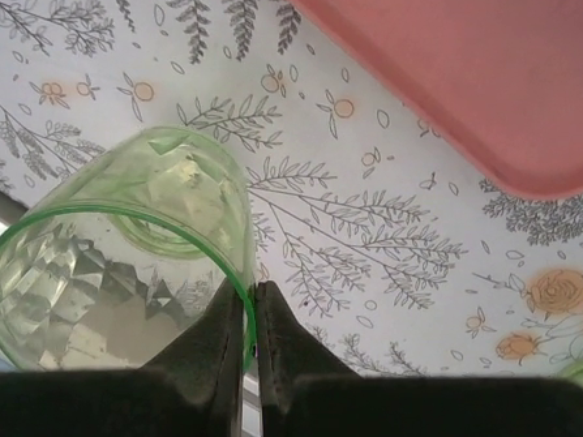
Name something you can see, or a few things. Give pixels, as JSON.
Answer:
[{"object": "green glass", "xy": [119, 279]}]

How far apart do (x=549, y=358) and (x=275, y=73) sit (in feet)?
0.699

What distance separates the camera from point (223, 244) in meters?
0.143

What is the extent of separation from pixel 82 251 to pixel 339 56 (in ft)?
0.425

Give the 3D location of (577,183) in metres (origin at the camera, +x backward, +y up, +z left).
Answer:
(-0.230, 0.015, -0.124)

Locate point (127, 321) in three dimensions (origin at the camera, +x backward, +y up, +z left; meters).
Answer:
(-0.171, -0.035, 0.056)

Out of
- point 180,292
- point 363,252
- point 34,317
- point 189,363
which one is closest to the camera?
point 189,363

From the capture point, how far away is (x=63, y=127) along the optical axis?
23.3 centimetres

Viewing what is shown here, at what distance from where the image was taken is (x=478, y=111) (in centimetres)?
22.3

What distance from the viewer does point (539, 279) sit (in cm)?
26.4

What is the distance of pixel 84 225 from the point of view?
0.169 m

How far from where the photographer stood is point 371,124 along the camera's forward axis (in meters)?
0.230

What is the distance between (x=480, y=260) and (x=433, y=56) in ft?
0.344

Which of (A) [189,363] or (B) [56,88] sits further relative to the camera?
(B) [56,88]

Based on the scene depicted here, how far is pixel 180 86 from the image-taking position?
0.224 metres

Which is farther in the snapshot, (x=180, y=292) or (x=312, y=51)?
(x=312, y=51)

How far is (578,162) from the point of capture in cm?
23.2

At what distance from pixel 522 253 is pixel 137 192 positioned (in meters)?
0.196
